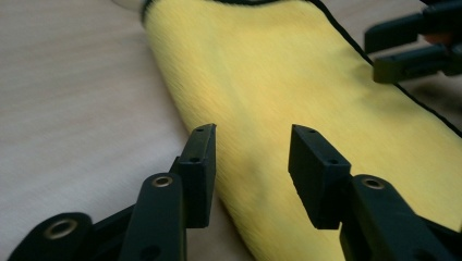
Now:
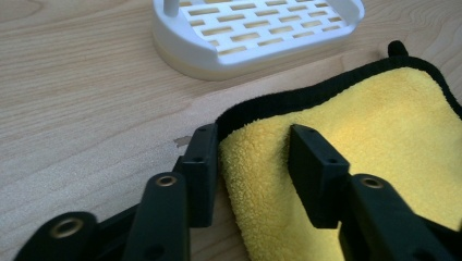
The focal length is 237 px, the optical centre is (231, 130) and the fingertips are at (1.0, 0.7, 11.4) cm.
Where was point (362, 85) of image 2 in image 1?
[261, 8]
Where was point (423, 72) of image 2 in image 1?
[309, 3]
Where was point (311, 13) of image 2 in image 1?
out of view
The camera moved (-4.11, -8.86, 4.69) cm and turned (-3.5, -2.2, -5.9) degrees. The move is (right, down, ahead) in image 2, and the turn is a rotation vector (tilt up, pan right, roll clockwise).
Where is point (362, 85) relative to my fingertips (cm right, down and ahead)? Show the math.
Match in image 1: (261, 8)
Lens distortion: small
Corrected for the turn = (261, 8) rotated by (3.5, 2.2, 5.9) degrees = (285, -7)
Disparity in y = -7 - 85 = -92 px
Pixels from centre = -7 - 130 = -137 px
Depth = (focal length * move down - pixels from centre * move ahead) / disparity = (237 * (-8.86) - (-137) * 4.69) / (-92) = (-2099.82 - (-642.53)) / (-92) = -1457.29 / (-92) = 15.8 cm
Right of the camera = (x - centre x) * depth / focal length = (362 - 231) * 15.8 / 237 = 8.7 cm
Down from the camera = (y - centre y) * depth / focal length = (85 - 130) * 15.8 / 237 = -3.0 cm
Offset = (right, down, depth) - fingertips = (8.7, -3.0, 15.8) - (1.0, 0.7, 11.4) = (7.7, -3.7, 4.4) cm
Would closing now pinch that exact spot? no
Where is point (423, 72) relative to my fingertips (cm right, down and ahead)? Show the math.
Match in image 1: (309, 3)
Lens distortion: small
Corrected for the turn = (309, 3) rotated by (3.5, 2.2, 5.9) degrees = (336, -9)
Disparity in x = 336 - 423 = -87 px
Pixels from centre = 336 - 231 = 105 px
Depth = (focal length * move right - pixels from centre * move ahead) / disparity = (237 * (-4.11) - 105 * 4.69) / (-87) = (-974.07 - 492.45) / (-87) = -1466.52 / (-87) = 16.9 cm
Right of the camera = (x - centre x) * depth / focal length = (423 - 231) * 16.9 / 237 = 13.7 cm
Down from the camera = (y - centre y) * depth / focal length = (72 - 130) * 16.9 / 237 = -4.1 cm
Offset = (right, down, depth) - fingertips = (13.7, -4.1, 16.9) - (1.0, 0.7, 11.4) = (12.7, -4.8, 5.5) cm
Would closing now pinch that exact spot? no
